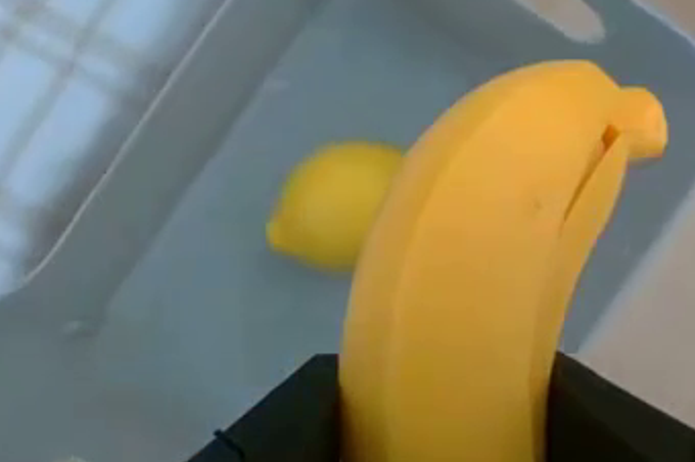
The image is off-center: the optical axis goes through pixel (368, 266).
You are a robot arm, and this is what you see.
[request] I need the 3D location of the lemon in the camera's coordinate frame (x forward, y left, z up). What is it in inches?
[reply] (7.8, 0.4, 1.0)
[request] What is the camera-relative position of the banana, in inches, with the axes x forward, y left, z up?
[reply] (3.2, -0.6, 0.3)
